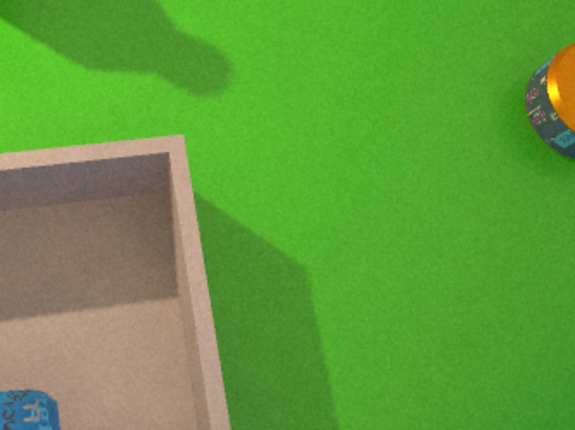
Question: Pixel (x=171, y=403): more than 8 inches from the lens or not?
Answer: yes

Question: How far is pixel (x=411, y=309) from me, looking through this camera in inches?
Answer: 17.6 inches

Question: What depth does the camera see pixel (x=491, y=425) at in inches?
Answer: 17.2 inches

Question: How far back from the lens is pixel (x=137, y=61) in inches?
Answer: 17.9 inches

